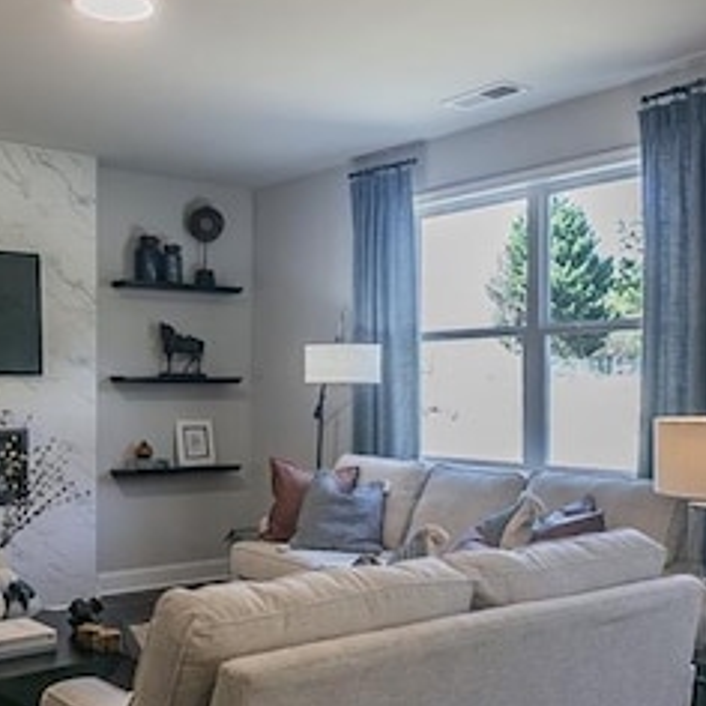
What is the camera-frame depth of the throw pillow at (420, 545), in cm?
363.7
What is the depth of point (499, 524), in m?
4.03
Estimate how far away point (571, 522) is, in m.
3.80
